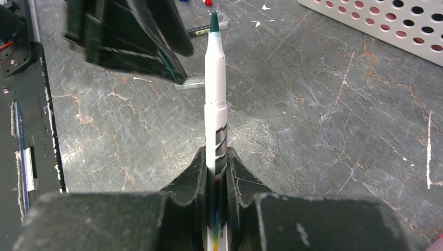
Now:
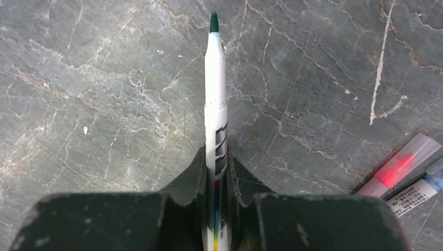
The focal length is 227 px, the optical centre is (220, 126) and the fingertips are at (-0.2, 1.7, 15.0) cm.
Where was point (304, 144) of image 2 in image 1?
[370, 191]
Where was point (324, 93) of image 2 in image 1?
[386, 156]
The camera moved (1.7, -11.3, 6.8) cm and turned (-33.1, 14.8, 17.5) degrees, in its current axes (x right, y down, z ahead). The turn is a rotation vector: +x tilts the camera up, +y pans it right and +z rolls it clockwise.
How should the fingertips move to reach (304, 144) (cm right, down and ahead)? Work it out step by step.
Match in image 1: (370, 191)
Lens distortion: small
Without the rotation = (370, 191) rotated by (33.1, -14.8, -17.5) degrees = (294, 20)
Shift in y = 20 - 144 = -124 px
Pixels from centre = 20 - 126 = -106 px
Depth = (focal length · move down - pixels from centre · move ahead) / shift = (227 · (-11.3) - (-106) · 6.8) / (-124) = (-2565.1 - (-720.8)) / (-124) = -1844.3 / (-124) = 14.9 cm
Right of the camera = (x - centre x) · depth / focal length = (304 - 220) · 14.9 / 227 = 5.5 cm
Down from the camera = (y - centre y) · depth / focal length = (144 - 126) · 14.9 / 227 = 1.2 cm
Offset = (right, down, depth) - fingertips = (5.5, 1.2, 14.9) - (-0.2, 1.7, 15.0) = (5.7, -0.5, -0.1) cm
Would closing now pinch that exact spot? no
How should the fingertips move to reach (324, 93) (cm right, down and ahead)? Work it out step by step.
Match in image 1: (386, 156)
Lens distortion: small
Without the rotation = (386, 156) rotated by (33.1, -14.8, -17.5) degrees = (307, -21)
Shift in y = -21 - 93 = -114 px
Pixels from centre = -21 - 126 = -147 px
Depth = (focal length · move down - pixels from centre · move ahead) / shift = (227 · (-11.3) - (-147) · 6.8) / (-114) = (-2565.1 - (-999.6)) / (-114) = -1565.5 / (-114) = 13.7 cm
Right of the camera = (x - centre x) · depth / focal length = (324 - 220) · 13.7 / 227 = 6.3 cm
Down from the camera = (y - centre y) · depth / focal length = (93 - 126) · 13.7 / 227 = -2.0 cm
Offset = (right, down, depth) - fingertips = (6.3, -2.0, 13.7) - (-0.2, 1.7, 15.0) = (6.5, -3.7, -1.3) cm
Would closing now pinch that exact spot? no
